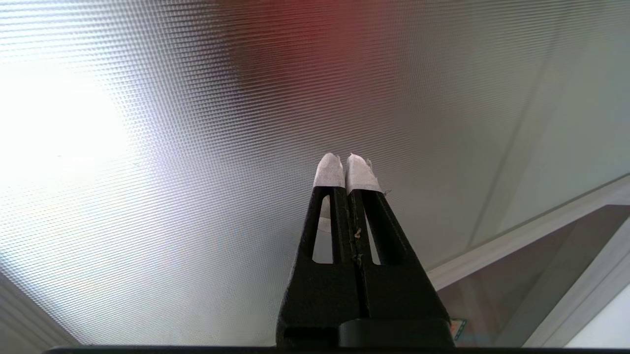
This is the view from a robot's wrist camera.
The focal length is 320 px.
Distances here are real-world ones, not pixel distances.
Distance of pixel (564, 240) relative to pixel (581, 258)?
About 5.2 cm
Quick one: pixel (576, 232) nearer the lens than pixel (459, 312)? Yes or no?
Yes
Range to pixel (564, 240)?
About 43.8 cm
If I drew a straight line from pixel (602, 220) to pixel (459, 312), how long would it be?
About 27.7 cm
